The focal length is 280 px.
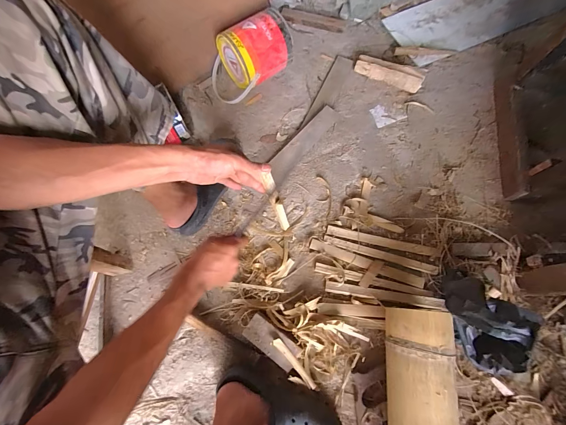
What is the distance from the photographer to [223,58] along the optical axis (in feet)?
2.538

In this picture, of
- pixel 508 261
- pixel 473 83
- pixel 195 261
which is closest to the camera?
pixel 195 261

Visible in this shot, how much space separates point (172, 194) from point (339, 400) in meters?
0.565

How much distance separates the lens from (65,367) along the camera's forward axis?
0.340m

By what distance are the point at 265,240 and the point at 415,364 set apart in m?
0.395

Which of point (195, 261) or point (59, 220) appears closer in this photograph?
point (59, 220)

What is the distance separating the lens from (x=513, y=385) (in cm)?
58.0

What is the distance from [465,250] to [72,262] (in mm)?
778

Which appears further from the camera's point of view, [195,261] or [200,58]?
[200,58]

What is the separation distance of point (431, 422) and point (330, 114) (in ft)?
2.346

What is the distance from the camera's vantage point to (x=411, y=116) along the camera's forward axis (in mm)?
802

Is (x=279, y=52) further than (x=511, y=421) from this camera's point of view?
Yes

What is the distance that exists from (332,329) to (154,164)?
490 mm

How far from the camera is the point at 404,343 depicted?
498mm

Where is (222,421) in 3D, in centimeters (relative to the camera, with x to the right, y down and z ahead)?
(-10.6, 37.0, 48.8)

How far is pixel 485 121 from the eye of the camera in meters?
0.810

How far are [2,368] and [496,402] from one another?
2.704ft

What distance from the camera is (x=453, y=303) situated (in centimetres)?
49.5

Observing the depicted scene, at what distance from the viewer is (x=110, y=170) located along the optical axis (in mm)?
348

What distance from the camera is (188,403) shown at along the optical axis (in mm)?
610

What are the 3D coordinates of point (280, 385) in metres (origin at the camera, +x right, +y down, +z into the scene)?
(-0.006, 0.371, 0.591)

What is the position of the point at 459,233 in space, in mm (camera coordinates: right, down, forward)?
(429, 50, 671)

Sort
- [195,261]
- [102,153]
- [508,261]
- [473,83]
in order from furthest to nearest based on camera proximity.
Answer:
[473,83] → [508,261] → [195,261] → [102,153]
